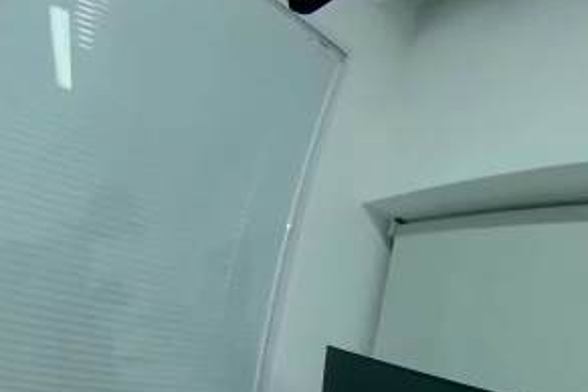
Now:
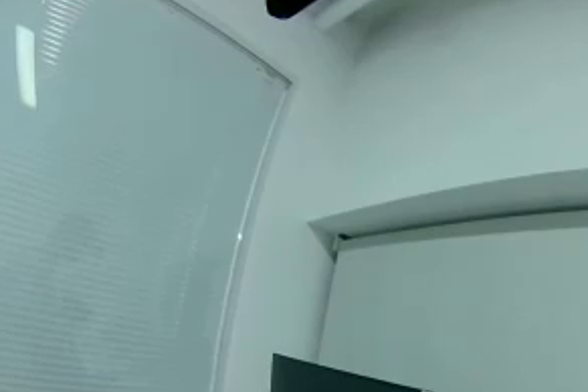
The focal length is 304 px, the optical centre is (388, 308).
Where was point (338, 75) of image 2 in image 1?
[392, 51]
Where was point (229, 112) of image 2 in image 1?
[280, 82]
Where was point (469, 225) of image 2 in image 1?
[548, 212]
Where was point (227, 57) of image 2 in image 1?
[277, 25]
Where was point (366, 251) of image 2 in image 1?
[426, 237]
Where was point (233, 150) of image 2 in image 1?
[284, 123]
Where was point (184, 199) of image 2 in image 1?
[232, 173]
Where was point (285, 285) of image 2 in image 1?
[338, 272]
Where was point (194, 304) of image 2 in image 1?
[241, 289]
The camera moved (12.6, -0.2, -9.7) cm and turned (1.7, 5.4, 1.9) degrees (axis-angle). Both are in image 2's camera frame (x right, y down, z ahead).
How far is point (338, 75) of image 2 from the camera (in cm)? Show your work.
Match in image 1: (392, 51)
Lens distortion: too large to triangulate
Depth ≈ 142.3 cm
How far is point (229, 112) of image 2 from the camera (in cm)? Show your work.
Match in image 1: (280, 82)
Lens distortion: too large to triangulate
Depth ≈ 103.2 cm
